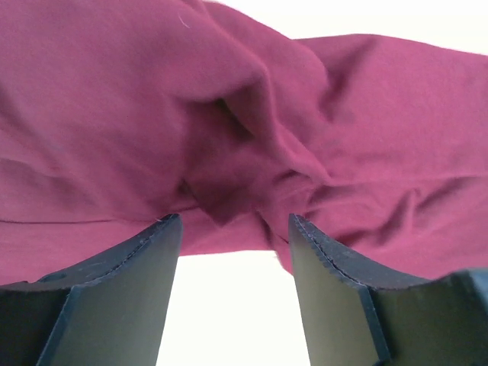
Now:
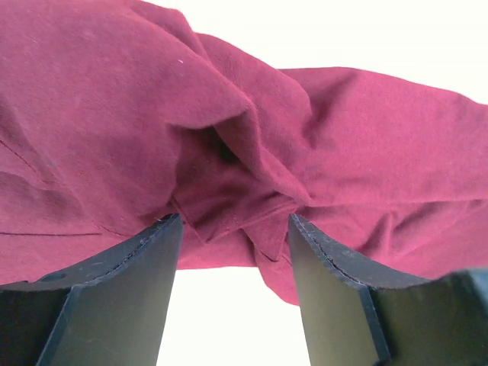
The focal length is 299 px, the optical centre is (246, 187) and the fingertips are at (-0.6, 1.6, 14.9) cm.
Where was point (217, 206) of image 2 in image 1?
[230, 188]
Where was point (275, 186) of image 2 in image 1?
[292, 164]
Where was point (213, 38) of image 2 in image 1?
[219, 5]
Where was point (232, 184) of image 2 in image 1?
[245, 164]
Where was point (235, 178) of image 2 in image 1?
[249, 156]
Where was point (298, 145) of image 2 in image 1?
[315, 119]
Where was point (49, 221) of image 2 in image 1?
[58, 209]
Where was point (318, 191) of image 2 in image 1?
[337, 168]
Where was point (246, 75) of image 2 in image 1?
[257, 44]
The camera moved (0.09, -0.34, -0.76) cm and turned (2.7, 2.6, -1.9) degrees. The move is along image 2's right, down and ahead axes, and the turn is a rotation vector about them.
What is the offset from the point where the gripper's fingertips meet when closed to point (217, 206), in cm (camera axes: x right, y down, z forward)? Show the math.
In image 1: (230, 188)
Lens distortion: small
Corrected for the turn = (230, 188) rotated by (-2.7, -2.6, 1.9) degrees = (216, 201)
Parallax in y = 201 - 206 = -5 px, too small to triangulate
Estimated depth ≈ 17.3 cm
Right of the camera = (x - centre x) × depth / focal length = (217 - 246) × 17.3 / 299 = -1.7 cm
Down from the camera = (y - centre y) × depth / focal length = (206 - 187) × 17.3 / 299 = 1.1 cm
From the fingertips = (right, down, depth) - fingertips = (-1.7, 1.1, 17.3) - (-0.6, 1.6, 14.9) = (-1.1, -0.5, 2.4) cm
Is that point where the fingertips would close? no
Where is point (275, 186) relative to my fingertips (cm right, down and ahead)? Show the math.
In image 1: (292, 164)
Lens distortion: small
Corrected for the turn = (292, 164) rotated by (-2.7, -2.6, 1.9) degrees = (279, 180)
Parallax in y = 180 - 186 = -6 px, too small to triangulate
Estimated depth ≈ 15.6 cm
Right of the camera = (x - centre x) × depth / focal length = (275 - 246) × 15.6 / 299 = 1.5 cm
Down from the camera = (y - centre y) × depth / focal length = (186 - 187) × 15.6 / 299 = -0.1 cm
From the fingertips = (right, down, depth) - fingertips = (1.5, -0.1, 15.6) - (-0.6, 1.6, 14.9) = (2.1, -1.7, 0.7) cm
Is that point where the fingertips would close? no
